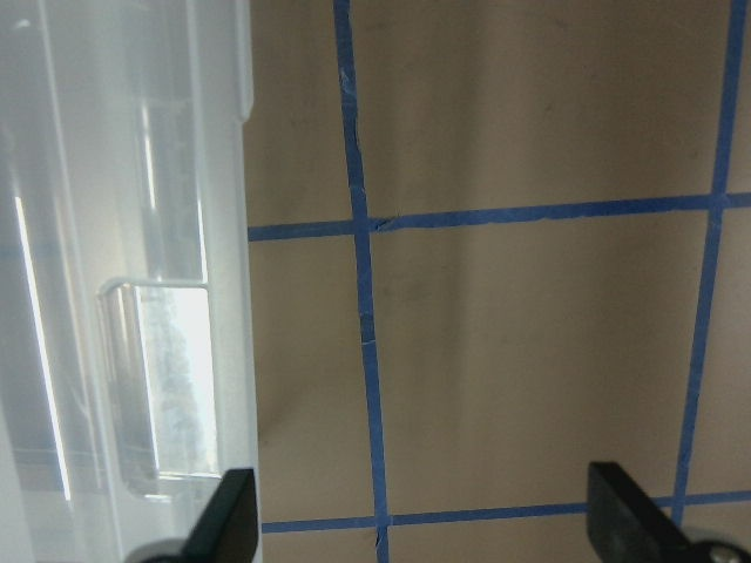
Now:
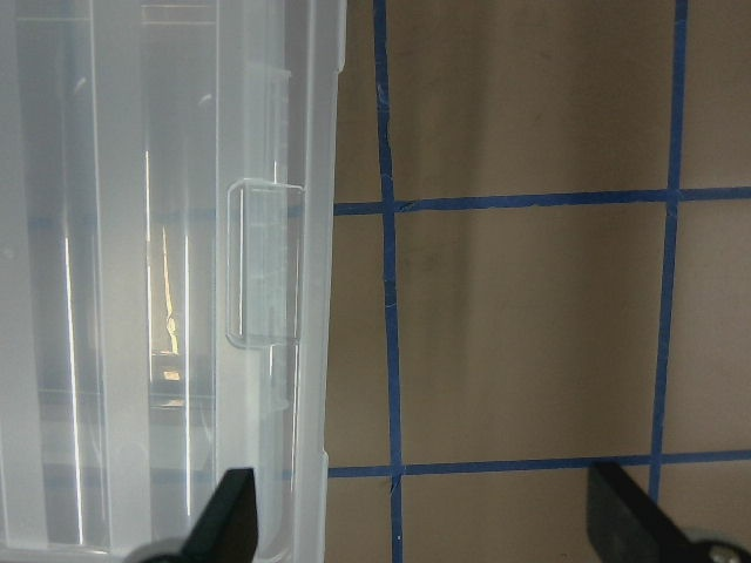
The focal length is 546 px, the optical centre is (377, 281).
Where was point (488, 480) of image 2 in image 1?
[487, 528]
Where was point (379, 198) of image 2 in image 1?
[349, 216]
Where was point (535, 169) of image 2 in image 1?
[545, 174]
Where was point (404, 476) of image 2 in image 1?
[391, 527]
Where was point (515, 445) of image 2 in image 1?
[518, 490]
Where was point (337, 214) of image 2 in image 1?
[297, 238]
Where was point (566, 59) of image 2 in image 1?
[587, 28]
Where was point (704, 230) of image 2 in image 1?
out of view
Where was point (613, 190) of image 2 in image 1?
[642, 197]
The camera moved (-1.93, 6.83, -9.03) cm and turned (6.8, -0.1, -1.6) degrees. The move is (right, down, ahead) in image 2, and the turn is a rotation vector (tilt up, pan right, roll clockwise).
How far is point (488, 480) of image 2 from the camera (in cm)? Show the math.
Match in image 1: (487, 528)
Lens distortion: small
With the camera's turn undone = (487, 528) rotated by (-6.8, 0.1, 1.6) degrees = (487, 614)
Parallax in y = 614 - 480 = 134 px
Pixels from centre = 614 - 281 = 333 px
Depth = (focal length × move down - pixels from centre × move ahead) / parallax = (546 × 6.83 - 333 × (-9.03)) / 134 = (3729.18 - (-3006.99)) / 134 = 6736.17 / 134 = 50.3 cm
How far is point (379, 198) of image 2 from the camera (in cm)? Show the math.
Match in image 1: (349, 216)
Lens distortion: small
With the camera's turn undone = (349, 216) rotated by (-6.8, 0.1, 1.6) degrees = (351, 280)
Parallax in y = 280 - 198 = 82 px
Pixels from centre = 280 - 281 = -1 px
Depth = (focal length × move down - pixels from centre × move ahead) / parallax = (546 × 6.83 - (-1) × (-9.03)) / 82 = (3729.18 - 9.03) / 82 = 3720.15 / 82 = 45.4 cm
